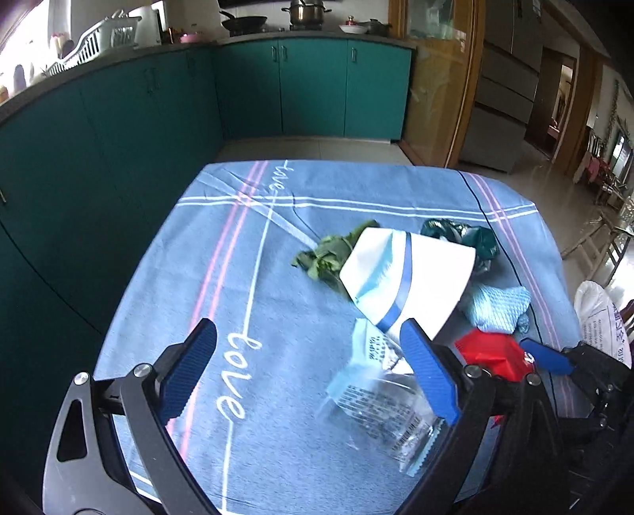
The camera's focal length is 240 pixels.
Prompt: From this vantage point, how far off is the crumpled dark green bag at pixel 464,238?
Response: Roughly 182 mm

Prompt: How far is the crumpled dark green bag at pixel 464,238 from the packet at pixel 491,353?
Response: Roughly 102 mm

Prompt: Please compare the packet at pixel 491,353 and the blue tablecloth at pixel 159,277 and say which is nearer to the camera.
Response: The packet

Prompt: So how far away from us is the spot at pixel 222,145 in this picture?
Response: Roughly 1498 mm

Prompt: In three-dimensional space, how far apart are the spot at pixel 222,145 and the spot at pixel 386,262?
Response: Roughly 1663 mm

Prompt: Assess if the light blue cloth at pixel 499,309 is at a larger distance from the camera than the spot at pixel 384,57. Write 1 for yes and 0 for no.
Response: 0

